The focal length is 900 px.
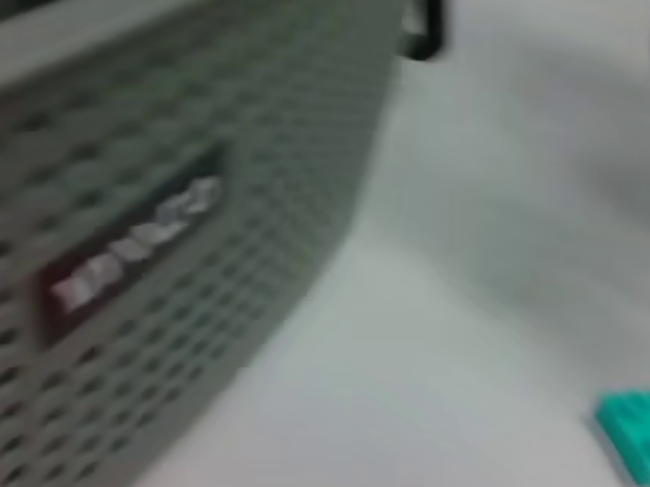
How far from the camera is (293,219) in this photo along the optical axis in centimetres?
25.7

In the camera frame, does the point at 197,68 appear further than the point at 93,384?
No

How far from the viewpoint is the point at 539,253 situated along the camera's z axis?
0.377 m

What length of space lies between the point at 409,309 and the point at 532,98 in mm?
194

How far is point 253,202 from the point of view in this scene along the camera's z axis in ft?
0.727

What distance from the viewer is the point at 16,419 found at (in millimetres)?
171

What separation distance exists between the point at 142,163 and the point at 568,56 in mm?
411

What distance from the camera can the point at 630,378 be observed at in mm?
331

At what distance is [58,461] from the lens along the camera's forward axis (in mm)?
194

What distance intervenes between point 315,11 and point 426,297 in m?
0.160

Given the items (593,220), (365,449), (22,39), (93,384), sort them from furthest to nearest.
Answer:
(593,220) > (365,449) > (93,384) > (22,39)

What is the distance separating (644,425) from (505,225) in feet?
0.374

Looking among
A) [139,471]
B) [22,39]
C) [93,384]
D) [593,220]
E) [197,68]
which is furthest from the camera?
[593,220]

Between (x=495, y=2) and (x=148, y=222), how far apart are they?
0.439 meters

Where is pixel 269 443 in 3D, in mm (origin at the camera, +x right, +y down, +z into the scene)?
(-17, 62, 275)

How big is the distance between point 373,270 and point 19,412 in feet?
0.633

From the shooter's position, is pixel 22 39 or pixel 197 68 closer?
pixel 22 39

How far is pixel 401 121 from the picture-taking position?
0.435m

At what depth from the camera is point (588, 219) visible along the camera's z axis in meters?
0.403

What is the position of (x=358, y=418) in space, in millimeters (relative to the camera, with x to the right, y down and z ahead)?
(11, 57, 290)

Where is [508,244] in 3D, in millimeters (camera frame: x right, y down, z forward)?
(77, 0, 377)

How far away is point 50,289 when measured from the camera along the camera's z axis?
160mm
